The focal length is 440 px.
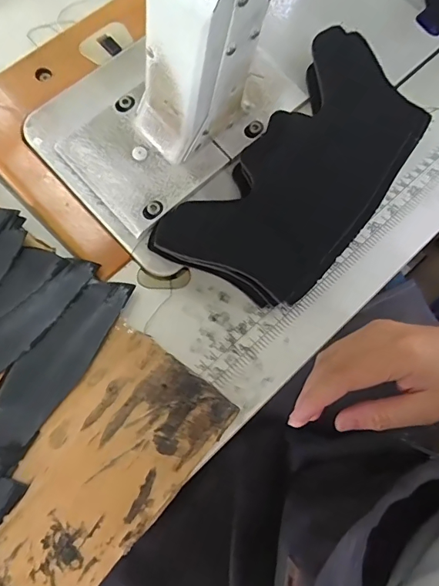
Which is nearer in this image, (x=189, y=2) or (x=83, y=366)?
(x=189, y=2)

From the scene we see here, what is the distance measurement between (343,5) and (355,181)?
0.802 feet

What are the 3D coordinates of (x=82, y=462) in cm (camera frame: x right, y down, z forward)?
(-9.2, 11.4, 28.8)

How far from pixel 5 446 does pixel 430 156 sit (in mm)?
410

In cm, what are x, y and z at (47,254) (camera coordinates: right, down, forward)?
(-13.2, -2.9, 33.3)

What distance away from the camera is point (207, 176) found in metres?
0.356

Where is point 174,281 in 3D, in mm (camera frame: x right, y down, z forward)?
(-36, -9, 344)

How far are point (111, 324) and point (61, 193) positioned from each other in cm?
11.8

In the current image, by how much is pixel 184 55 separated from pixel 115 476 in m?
0.270

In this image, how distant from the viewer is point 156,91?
1.050 ft

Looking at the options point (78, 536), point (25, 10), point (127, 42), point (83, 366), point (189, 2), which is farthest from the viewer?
point (25, 10)

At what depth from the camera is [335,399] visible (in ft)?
0.903

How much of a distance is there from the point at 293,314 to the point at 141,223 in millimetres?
137

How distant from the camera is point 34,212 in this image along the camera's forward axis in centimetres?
35.3

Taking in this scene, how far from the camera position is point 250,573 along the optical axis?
0.428m

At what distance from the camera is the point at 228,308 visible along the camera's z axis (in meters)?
0.338

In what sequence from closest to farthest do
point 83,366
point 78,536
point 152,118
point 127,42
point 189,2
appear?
point 189,2 < point 78,536 < point 83,366 < point 152,118 < point 127,42

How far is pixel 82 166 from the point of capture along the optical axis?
352 millimetres

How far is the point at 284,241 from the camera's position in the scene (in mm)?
343

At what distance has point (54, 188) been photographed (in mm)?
351

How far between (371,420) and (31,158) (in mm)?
320

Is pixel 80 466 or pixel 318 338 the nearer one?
pixel 80 466

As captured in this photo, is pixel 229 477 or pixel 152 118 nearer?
pixel 152 118
